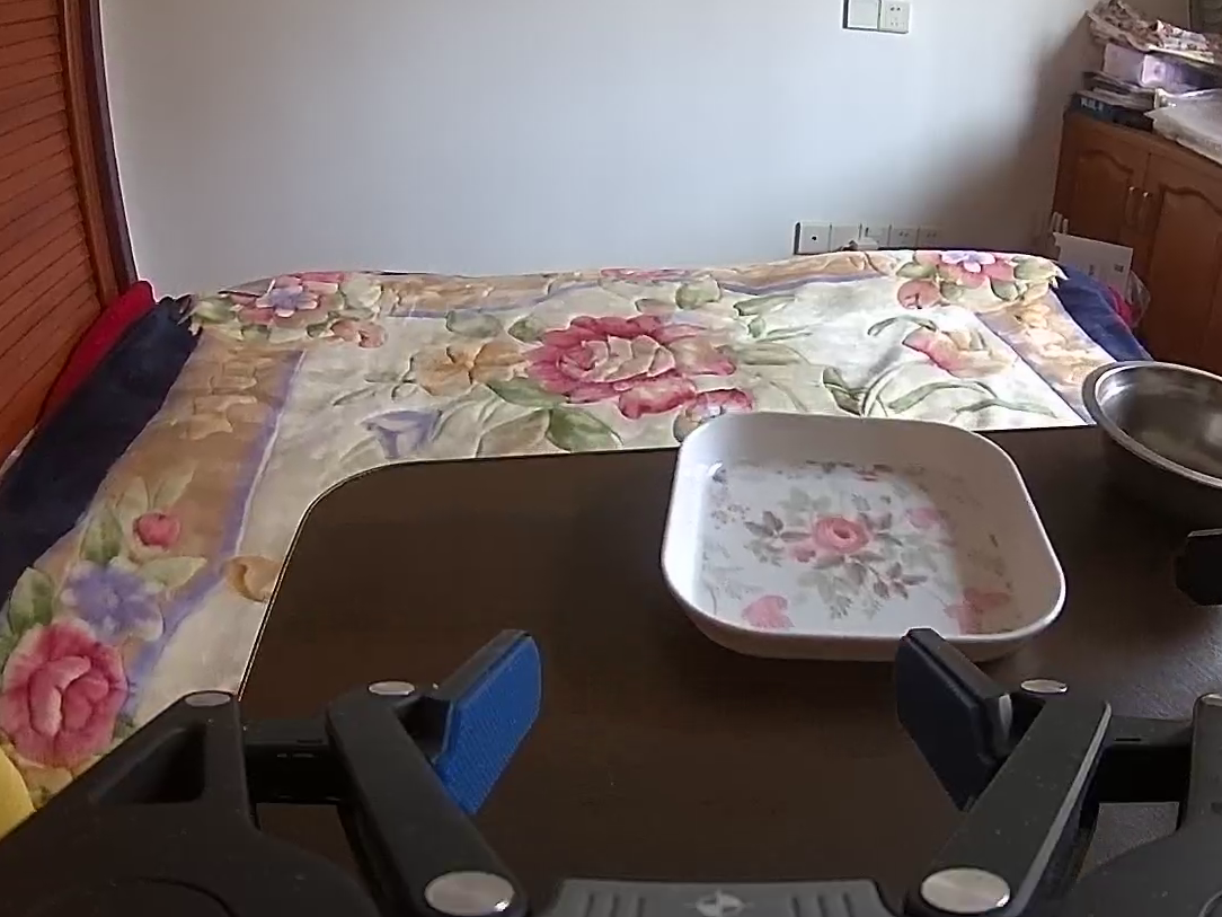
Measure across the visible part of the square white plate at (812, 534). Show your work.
True size ~ 14.7 cm
Edge pixels: (665, 529), (1051, 548)
Size in the image = sqrt((1051 - 665)**2 + (548 - 529)**2) = 386 px
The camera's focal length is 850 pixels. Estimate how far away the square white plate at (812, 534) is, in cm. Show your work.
Depth = focal length * true size / size in the image = 850 * 14.7 / 386 = 32.4 cm
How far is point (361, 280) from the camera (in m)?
1.202
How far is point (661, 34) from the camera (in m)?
1.746
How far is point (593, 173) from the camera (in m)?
1.885
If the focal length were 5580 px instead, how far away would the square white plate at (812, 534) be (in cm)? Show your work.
Depth = focal length * true size / size in the image = 5580 * 14.7 / 386 = 212.5 cm
